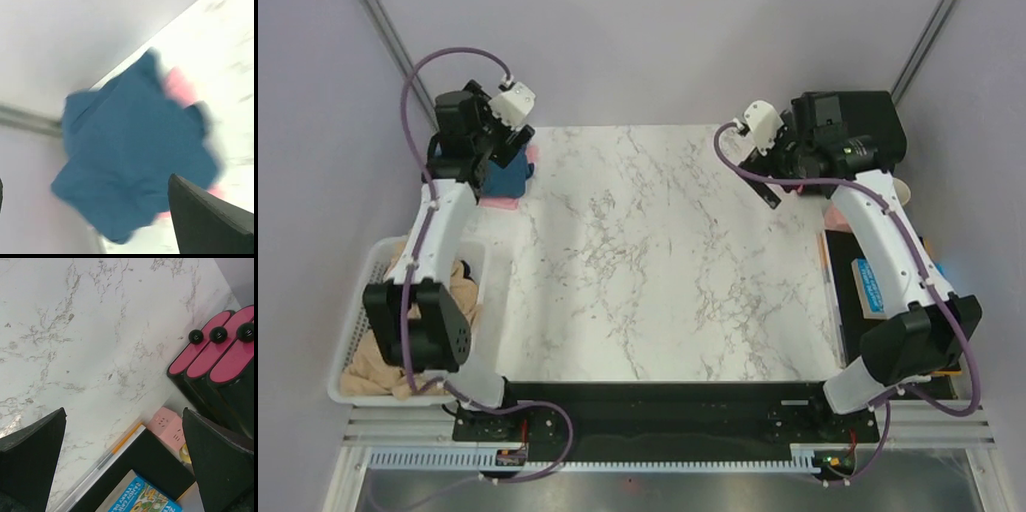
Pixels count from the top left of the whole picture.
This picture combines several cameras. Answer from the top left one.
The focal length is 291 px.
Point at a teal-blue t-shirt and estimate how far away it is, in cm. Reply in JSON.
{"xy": [134, 154], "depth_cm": 36.9}
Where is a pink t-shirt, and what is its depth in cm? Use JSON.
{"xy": [180, 86], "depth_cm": 41.3}
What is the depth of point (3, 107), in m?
0.496
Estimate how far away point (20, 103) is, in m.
0.520
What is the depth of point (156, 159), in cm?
36.4
